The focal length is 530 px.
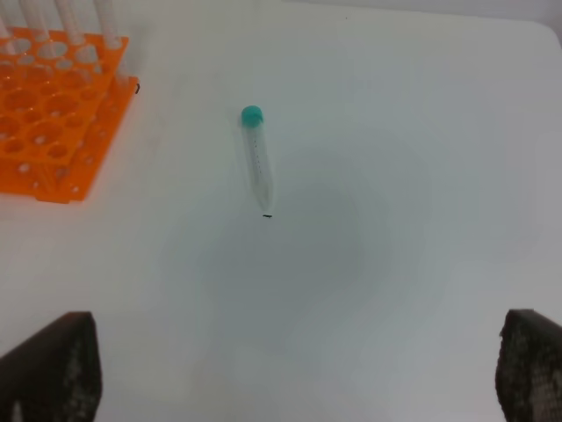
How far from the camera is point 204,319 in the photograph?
407 millimetres

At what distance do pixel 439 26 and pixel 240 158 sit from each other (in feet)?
1.094

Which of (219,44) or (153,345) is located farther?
(219,44)

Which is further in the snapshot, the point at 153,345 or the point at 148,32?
the point at 148,32

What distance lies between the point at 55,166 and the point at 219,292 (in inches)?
7.13

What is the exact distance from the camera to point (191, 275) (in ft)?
1.416

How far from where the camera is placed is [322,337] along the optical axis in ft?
1.313

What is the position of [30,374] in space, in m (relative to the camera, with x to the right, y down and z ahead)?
(-0.041, 0.027, 0.088)

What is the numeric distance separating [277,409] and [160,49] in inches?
17.14

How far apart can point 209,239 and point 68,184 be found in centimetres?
13.7

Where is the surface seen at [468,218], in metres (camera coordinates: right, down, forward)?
(0.164, 0.006, 0.477)

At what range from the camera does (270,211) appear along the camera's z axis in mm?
476

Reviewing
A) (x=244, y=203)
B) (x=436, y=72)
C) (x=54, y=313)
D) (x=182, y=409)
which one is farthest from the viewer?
(x=436, y=72)

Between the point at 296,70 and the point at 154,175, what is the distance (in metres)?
0.213

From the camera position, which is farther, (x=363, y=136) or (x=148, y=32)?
(x=148, y=32)

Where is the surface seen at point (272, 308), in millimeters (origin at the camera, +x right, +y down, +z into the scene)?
(-8, 75, 415)

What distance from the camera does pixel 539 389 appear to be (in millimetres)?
102

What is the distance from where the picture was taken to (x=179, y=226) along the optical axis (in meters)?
0.462

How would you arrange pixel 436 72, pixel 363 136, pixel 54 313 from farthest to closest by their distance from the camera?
1. pixel 436 72
2. pixel 363 136
3. pixel 54 313

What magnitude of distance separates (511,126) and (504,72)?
92 mm

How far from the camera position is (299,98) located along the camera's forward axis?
0.576m

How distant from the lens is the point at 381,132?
0.545 meters

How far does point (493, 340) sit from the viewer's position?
403 mm
